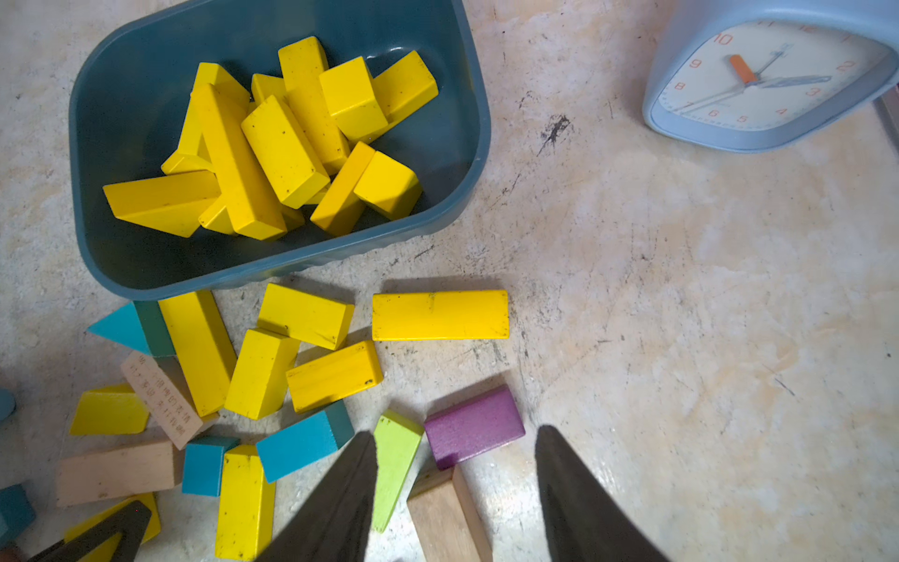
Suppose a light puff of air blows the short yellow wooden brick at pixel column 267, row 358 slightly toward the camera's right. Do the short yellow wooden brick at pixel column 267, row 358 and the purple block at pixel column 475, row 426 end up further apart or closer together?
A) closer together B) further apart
A)
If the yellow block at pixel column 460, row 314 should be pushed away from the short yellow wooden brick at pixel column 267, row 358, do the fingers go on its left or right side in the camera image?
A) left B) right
A)
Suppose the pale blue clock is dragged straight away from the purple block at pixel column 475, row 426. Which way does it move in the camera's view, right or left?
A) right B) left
A)
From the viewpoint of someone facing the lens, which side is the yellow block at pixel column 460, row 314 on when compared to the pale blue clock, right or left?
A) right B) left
A)
